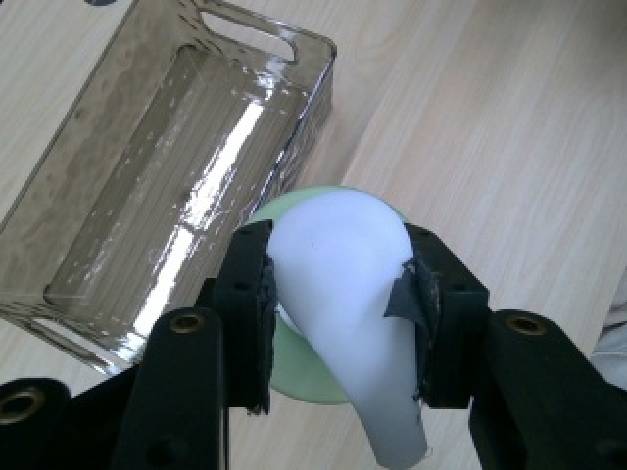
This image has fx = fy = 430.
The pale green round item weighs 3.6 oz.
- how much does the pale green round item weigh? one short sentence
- The pale green round item weighs 3.6 oz.
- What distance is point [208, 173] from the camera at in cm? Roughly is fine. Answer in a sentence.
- It's about 36 cm away.
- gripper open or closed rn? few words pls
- partly closed, gripping something
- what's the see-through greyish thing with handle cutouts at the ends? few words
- clear plastic storage bin
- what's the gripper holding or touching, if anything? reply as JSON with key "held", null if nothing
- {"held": "white spoon-shaped object"}
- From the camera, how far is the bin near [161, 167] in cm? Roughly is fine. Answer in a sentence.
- The camera is 36 cm from the bin near [161, 167].
